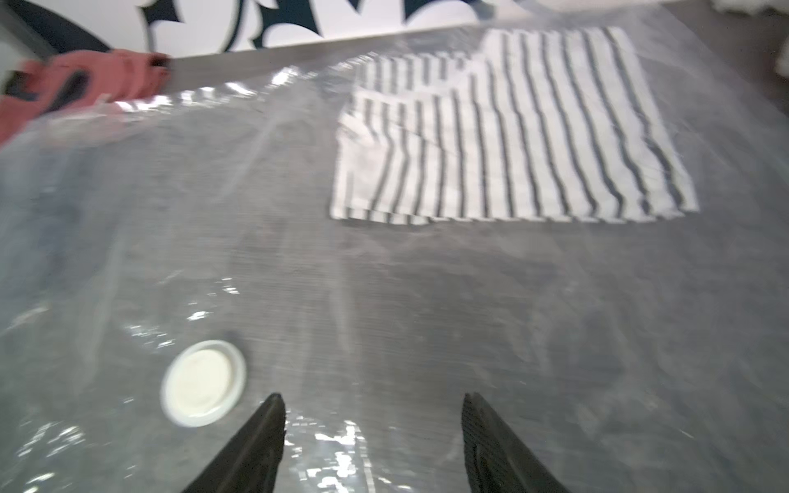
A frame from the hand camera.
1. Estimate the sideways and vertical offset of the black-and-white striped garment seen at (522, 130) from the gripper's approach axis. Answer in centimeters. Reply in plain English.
To line the gripper up with the black-and-white striped garment seen at (522, 130) in its own frame, it should move 12.1 cm right and 6.6 cm up.
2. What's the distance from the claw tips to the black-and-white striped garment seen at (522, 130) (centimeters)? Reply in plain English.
The Euclidean distance from the gripper fingertips to the black-and-white striped garment seen at (522, 130) is 24.1 cm.
